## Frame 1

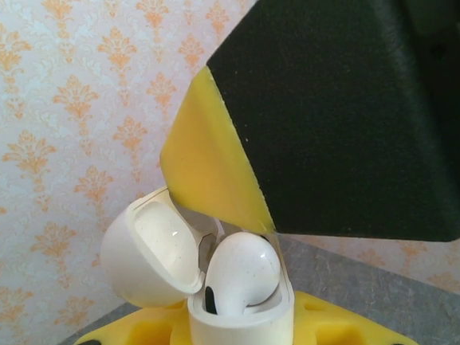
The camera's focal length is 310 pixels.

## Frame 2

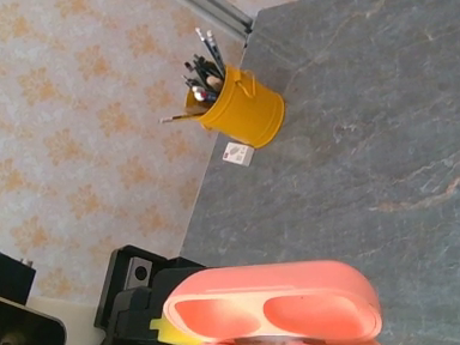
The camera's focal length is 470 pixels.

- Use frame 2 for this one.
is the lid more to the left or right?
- right
